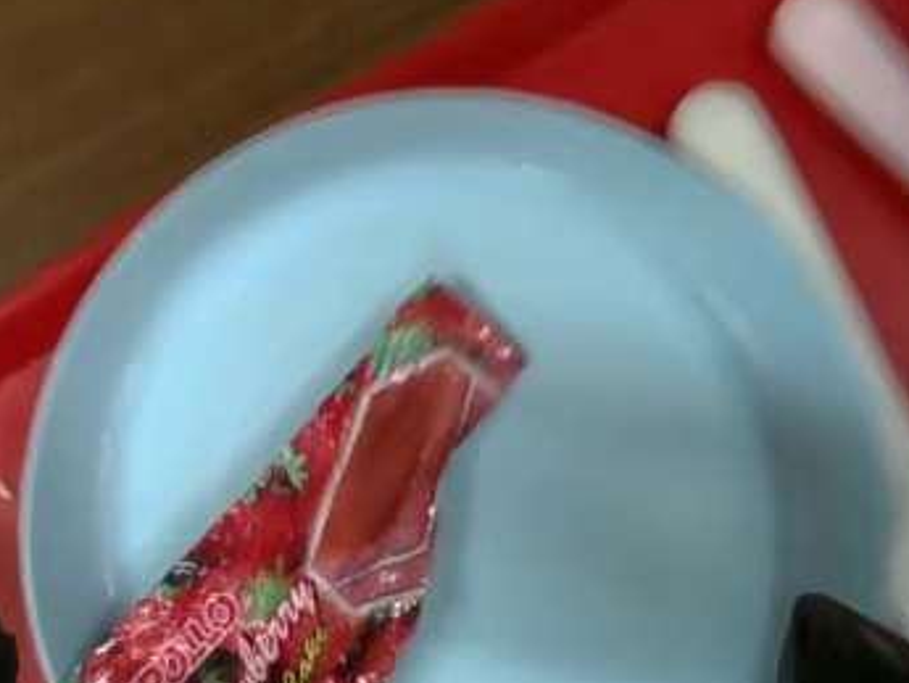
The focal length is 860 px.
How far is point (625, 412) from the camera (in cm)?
20.2
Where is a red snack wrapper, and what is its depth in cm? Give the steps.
Position in the image: (320, 549)
Edges: (225, 511), (393, 663)
Apparent size = √((393 − 225)² + (663 − 511)²) = 227 px
True size ≈ 4.9 cm
Depth = focal length × true size / apparent size = 860 × 4.9 / 227 = 18.6 cm
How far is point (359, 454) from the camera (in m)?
0.187
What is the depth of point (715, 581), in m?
0.196
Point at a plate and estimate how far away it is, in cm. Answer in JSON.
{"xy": [633, 465], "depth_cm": 20.1}
